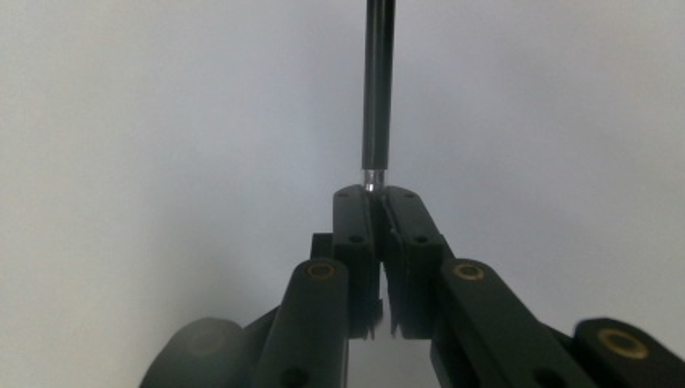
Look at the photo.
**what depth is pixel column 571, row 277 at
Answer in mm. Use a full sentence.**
In camera coordinates, pixel column 571, row 277 has a depth of 140 millimetres.

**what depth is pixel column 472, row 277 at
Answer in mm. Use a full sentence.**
In camera coordinates, pixel column 472, row 277 has a depth of 69 millimetres.

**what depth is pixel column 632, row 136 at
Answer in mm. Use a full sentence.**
In camera coordinates, pixel column 632, row 136 has a depth of 146 millimetres.

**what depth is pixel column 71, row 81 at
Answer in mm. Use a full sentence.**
In camera coordinates, pixel column 71, row 81 has a depth of 181 millimetres.

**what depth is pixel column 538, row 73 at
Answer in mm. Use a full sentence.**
In camera coordinates, pixel column 538, row 73 has a depth of 155 millimetres.

